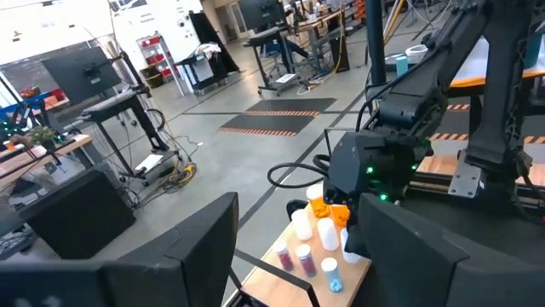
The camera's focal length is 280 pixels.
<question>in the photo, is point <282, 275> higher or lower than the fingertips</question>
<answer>lower</answer>
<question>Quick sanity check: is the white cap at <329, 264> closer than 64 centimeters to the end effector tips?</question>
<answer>yes</answer>
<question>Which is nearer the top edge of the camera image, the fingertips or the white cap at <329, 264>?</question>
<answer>the fingertips</answer>
